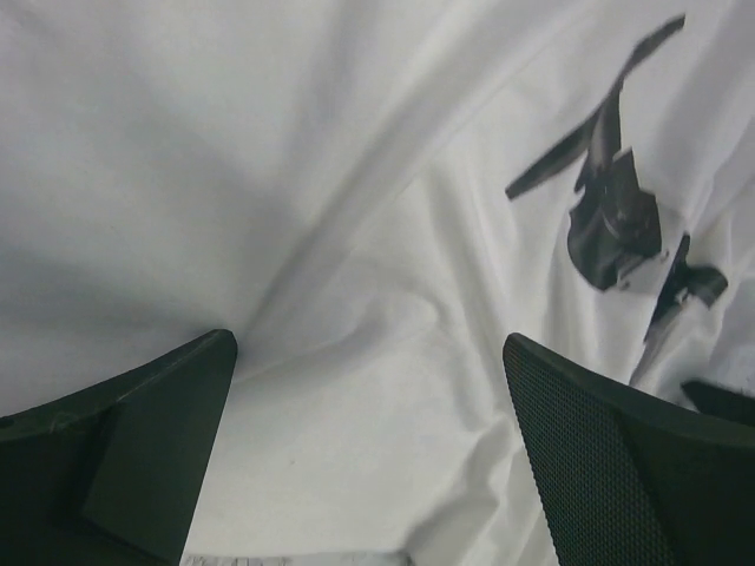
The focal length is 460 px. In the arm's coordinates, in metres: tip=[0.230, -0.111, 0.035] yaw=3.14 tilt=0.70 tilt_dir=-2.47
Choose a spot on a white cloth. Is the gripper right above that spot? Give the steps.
White cloth: pixel (281, 173)
Where the gripper would land: (329, 313)
Gap right in the picture ≈ -0.014 m
Gap up in the picture ≈ 0.052 m
Picture right, in the arm's axes = (cos(yaw), sin(yaw)) = (cos(3.14), sin(3.14)) = (-1.000, 0.002)
Picture up, in the arm's axes = (-sin(yaw), cos(yaw)) = (-0.002, -1.000)
Move = gap right × picture right + gap up × picture up = -0.014 × (-1.000, 0.002) + 0.052 × (-0.002, -1.000) = (0.014, -0.052) m
New position = tip + move = (0.230, -0.111) + (0.014, -0.052) = (0.244, -0.163) m
Distance to move = √(0.014² + (-0.052)²) = 0.054 m
Lined up (within 0.02 m)? 0.054 ≥ 0.02, so no
